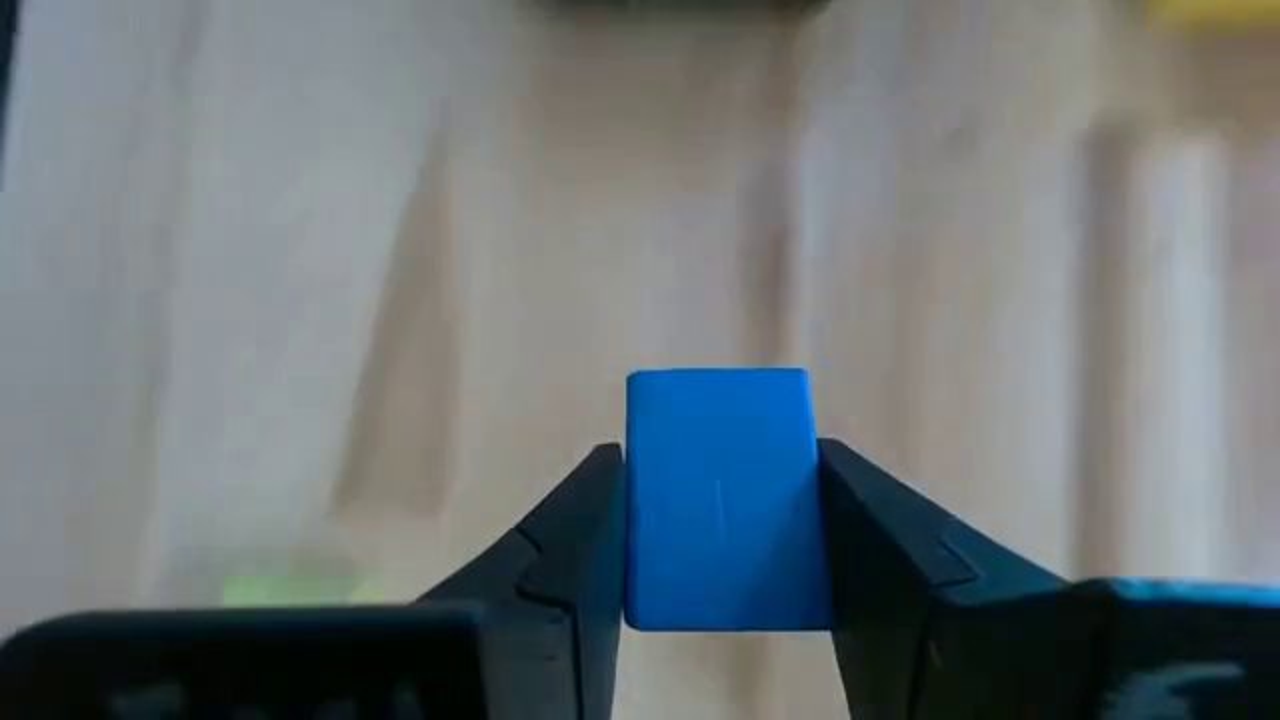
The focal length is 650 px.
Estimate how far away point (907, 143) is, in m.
0.20
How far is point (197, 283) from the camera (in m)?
0.18
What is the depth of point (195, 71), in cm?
18.5
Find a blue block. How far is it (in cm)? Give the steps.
Position in the image: (723, 497)
Endpoints: (726, 368), (729, 630)
Span in pixels = √((729 − 726)² + (630 − 368)²) = 262 px
Real span ≈ 3.9 cm
Distance from the camera = focal length × real span ÷ span in pixels = 650 × 3.9 ÷ 262 = 9.7 cm
